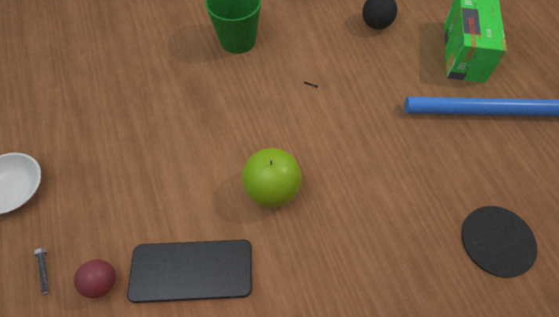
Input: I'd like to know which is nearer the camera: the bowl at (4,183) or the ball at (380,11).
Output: The bowl
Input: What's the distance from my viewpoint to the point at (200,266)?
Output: ~18.9 inches
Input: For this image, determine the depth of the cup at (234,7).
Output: ~25.8 inches
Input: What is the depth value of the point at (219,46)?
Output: ~26.3 inches
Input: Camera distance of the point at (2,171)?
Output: ~21.5 inches
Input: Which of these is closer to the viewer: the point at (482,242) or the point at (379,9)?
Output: The point at (482,242)
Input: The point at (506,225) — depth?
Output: ~20.0 inches
